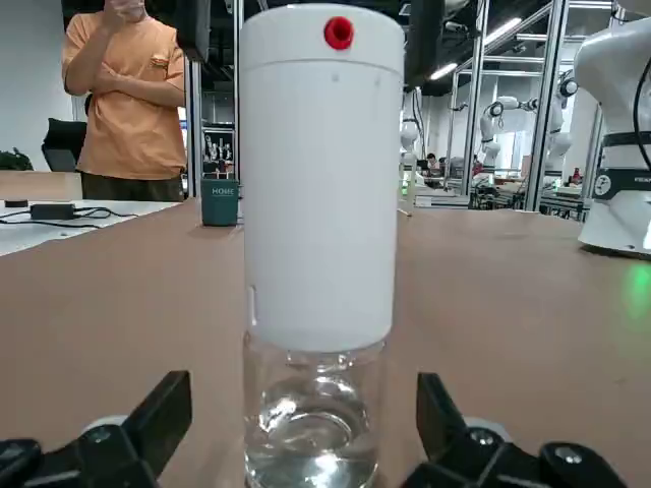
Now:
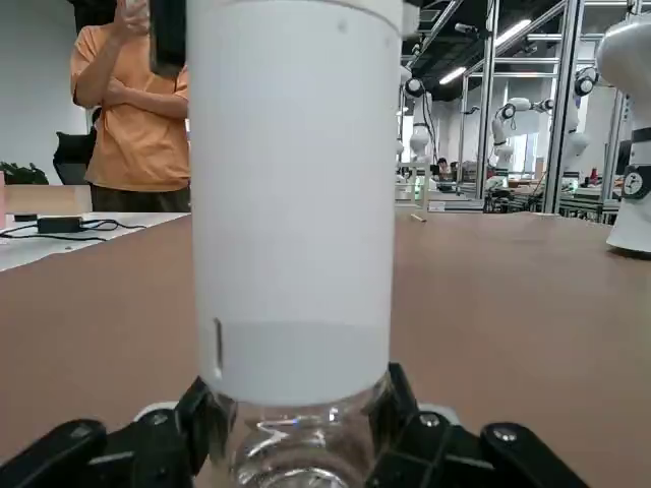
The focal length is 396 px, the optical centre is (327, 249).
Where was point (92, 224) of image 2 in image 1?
[84, 211]
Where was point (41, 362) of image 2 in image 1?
[56, 336]
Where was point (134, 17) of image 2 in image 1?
[125, 6]
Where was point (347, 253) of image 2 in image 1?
[334, 239]
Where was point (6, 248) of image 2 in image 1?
[4, 233]
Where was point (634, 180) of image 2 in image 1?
[604, 182]
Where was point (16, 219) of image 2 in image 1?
[7, 205]
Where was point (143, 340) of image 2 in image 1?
[148, 319]
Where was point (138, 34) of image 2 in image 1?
[129, 22]
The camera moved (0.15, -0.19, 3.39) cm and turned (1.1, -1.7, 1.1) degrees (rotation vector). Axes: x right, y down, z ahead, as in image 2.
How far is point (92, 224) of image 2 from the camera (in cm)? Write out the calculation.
Match in image 1: (84, 211)
Lens distortion: small
With the camera's turn undone = (84, 211) rotated by (-1.1, 1.7, -1.1) degrees = (100, 224)
Disparity in x = 100 − 92 = 8 px, too small to triangulate
Depth ≈ 97.7 cm
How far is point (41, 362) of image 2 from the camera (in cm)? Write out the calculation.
Match in image 1: (56, 336)
Lens distortion: small
With the camera's turn undone = (56, 336) rotated by (-1.1, 1.7, -1.1) degrees = (74, 347)
Disparity in x = 74 − 41 = 33 px
Pixels from centre = 74 − 327 = -253 px
Depth = (focal length × move right − pixels from centre × move ahead) / disparity = (396 × 0.15 − (-253) × 3.39) / 33 = (59.4 − (-857.67)) / 33 = 917.07 / 33 = 27.8 cm
